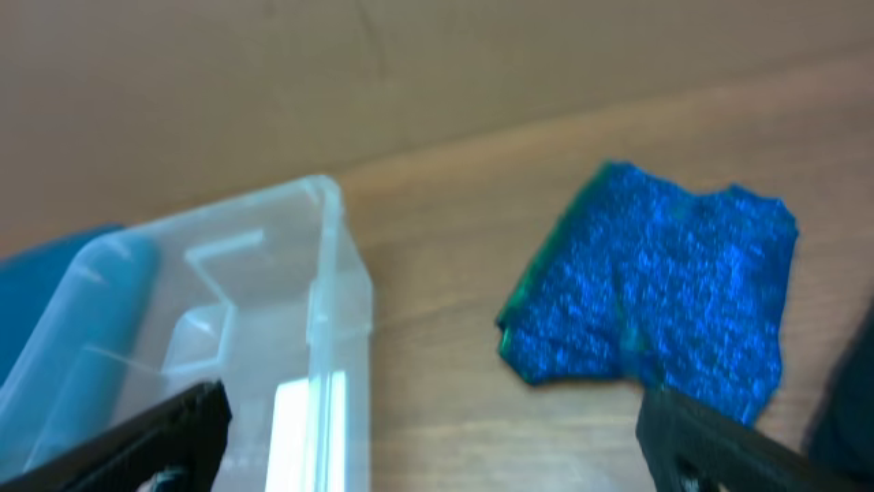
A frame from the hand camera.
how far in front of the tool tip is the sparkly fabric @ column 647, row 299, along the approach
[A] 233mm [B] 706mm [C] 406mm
A
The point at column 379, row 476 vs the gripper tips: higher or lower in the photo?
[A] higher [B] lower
B
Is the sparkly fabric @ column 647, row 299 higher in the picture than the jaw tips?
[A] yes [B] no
A
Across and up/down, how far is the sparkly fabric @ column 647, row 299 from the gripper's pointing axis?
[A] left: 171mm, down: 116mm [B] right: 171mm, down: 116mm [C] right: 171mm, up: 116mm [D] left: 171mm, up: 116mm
B
